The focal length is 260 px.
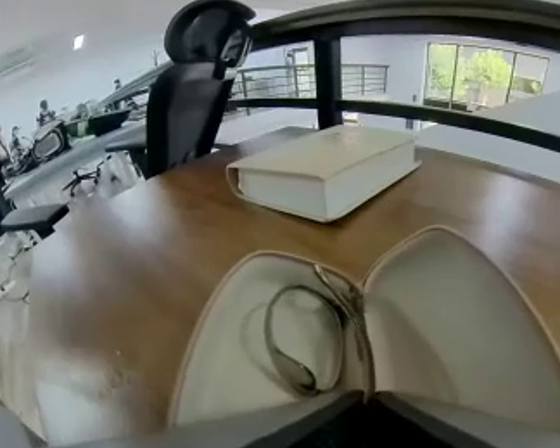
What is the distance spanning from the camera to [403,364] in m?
0.117

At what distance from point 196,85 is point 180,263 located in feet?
1.635

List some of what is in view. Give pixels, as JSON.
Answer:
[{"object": "open beige glasses case", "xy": [470, 329]}]

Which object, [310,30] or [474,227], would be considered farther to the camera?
[310,30]

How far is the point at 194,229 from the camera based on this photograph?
0.297 metres

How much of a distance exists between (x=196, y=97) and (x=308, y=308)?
63.0 centimetres

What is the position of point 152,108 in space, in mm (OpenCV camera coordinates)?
(-248, -217, 499)

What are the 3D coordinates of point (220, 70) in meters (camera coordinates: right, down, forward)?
(-0.160, -0.368, 0.627)

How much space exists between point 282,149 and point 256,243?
14.0 centimetres

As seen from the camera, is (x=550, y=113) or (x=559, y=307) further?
(x=550, y=113)

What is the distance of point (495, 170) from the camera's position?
0.301m

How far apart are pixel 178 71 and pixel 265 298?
500 mm

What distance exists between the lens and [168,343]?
172mm

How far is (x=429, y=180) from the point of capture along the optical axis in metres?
0.295

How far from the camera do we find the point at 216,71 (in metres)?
0.628

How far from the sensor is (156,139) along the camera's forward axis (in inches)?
21.51

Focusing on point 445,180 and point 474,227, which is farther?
point 445,180

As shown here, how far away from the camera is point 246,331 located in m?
0.159
